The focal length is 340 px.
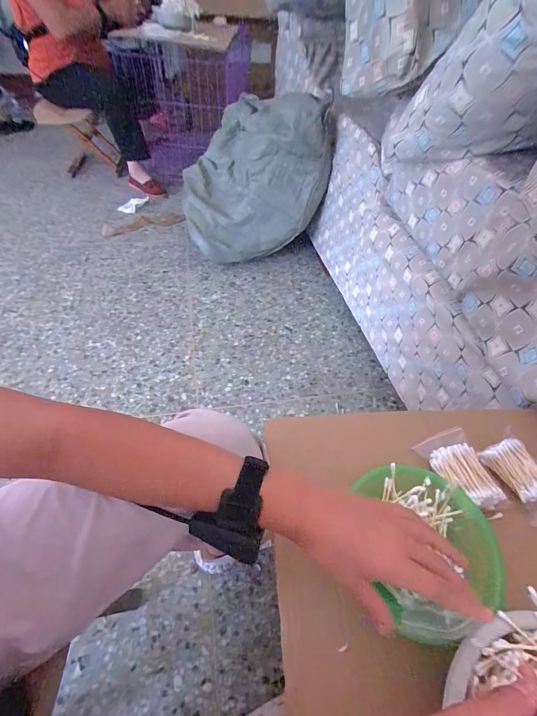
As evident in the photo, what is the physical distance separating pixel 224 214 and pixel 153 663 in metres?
1.407

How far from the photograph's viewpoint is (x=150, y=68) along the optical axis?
1.765 metres

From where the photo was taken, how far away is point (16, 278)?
4.469 feet

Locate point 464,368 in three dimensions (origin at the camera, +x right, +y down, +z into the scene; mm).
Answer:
(418, 23, 719)

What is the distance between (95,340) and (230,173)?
84.3cm

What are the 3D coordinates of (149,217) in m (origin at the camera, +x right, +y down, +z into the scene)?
(-0.586, -0.689, 1.657)

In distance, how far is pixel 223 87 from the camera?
6.936 feet

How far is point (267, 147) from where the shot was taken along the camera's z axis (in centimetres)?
122.0

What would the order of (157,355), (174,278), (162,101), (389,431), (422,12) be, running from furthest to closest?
1. (162,101)
2. (174,278)
3. (157,355)
4. (422,12)
5. (389,431)

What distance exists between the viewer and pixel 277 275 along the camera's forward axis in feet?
4.715

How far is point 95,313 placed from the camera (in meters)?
1.240

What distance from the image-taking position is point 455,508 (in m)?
0.385

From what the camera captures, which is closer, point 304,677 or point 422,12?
point 304,677

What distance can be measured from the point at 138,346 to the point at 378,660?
1.029 meters

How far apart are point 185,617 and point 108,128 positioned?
8.045 feet

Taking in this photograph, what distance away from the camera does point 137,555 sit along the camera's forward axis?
1.201 ft

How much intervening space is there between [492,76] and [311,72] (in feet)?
3.493

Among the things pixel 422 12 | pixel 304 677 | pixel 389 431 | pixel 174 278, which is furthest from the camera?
pixel 174 278

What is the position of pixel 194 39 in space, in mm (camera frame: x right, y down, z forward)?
(-298, -1275, 1350)

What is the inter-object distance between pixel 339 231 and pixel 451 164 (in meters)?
0.573

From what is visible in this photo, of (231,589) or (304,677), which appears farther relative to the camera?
(231,589)

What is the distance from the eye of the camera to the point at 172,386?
105.6 cm

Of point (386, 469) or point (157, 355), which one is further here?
point (157, 355)
